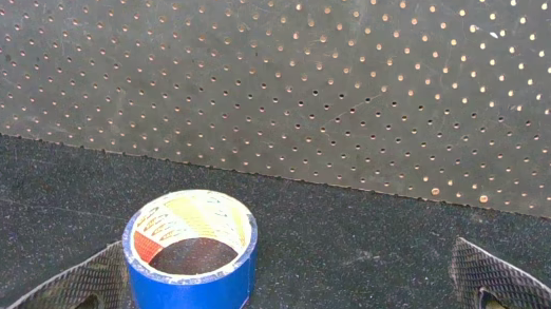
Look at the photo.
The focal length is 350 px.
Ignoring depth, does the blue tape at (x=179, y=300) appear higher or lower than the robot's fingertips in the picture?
Lower
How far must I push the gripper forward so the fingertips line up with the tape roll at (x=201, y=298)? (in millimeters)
68 millimeters
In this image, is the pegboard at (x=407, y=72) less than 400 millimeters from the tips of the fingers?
Yes
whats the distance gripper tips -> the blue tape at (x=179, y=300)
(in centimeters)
14.8 centimeters
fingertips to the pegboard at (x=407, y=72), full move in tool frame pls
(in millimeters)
Right 105 millimeters; down 23 millimeters; forward 239 millimeters
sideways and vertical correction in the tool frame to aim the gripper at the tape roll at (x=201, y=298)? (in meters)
Left 0.057 meters; down 0.116 meters
